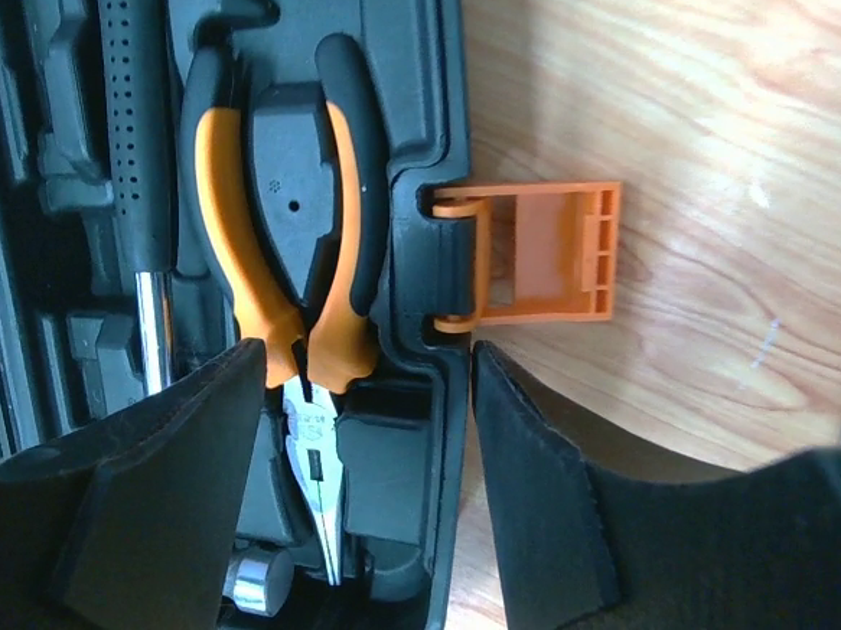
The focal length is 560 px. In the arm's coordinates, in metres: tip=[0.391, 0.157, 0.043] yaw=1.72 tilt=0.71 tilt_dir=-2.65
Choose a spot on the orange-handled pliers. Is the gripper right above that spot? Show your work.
Orange-handled pliers: pixel (342, 349)
Spot straight below the gripper: (369, 351)
Gap right in the picture ≈ -0.007 m
Gap up in the picture ≈ 0.000 m
Picture right, in the arm's axes = (cos(yaw), sin(yaw)) = (cos(1.72), sin(1.72)) = (-0.149, 0.989)
Picture up, in the arm's axes = (-sin(yaw), cos(yaw)) = (-0.989, -0.149)
Move = gap right × picture right + gap up × picture up = -0.007 × (-0.149, 0.989) + 0.000 × (-0.989, -0.149) = (0.001, -0.007) m
New position = tip + move = (0.391, 0.157) + (0.001, -0.007) = (0.392, 0.150) m
Length of the move = √(0.001² + (-0.007)²) = 0.007 m
Lined up (within 0.02 m)? 0.007 < 0.02, so yes
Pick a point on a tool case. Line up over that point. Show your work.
Tool case: pixel (51, 68)
Spot straight below the gripper: (369, 351)
Gap right in the picture ≈ -0.094 m
Gap up in the picture ≈ 0.077 m
Picture right, in the arm's axes = (cos(yaw), sin(yaw)) = (cos(1.72), sin(1.72)) = (-0.149, 0.989)
Picture up, in the arm's axes = (-sin(yaw), cos(yaw)) = (-0.989, -0.149)
Move = gap right × picture right + gap up × picture up = -0.094 × (-0.149, 0.989) + 0.077 × (-0.989, -0.149) = (-0.062, -0.104) m
New position = tip + move = (0.391, 0.157) + (-0.062, -0.104) = (0.329, 0.053) m
Length of the move = √((-0.062)² + (-0.104)²) = 0.121 m
Lined up before the move (within 0.02 m)? 0.121 ≥ 0.02, so no
